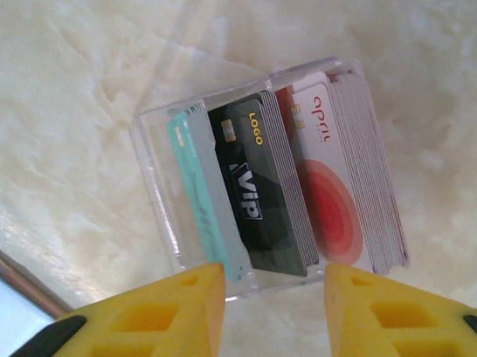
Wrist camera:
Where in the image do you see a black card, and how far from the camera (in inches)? <256, 200>, 6.8in
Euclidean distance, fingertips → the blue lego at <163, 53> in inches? not in view
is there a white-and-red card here yes
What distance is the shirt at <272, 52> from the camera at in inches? not in view
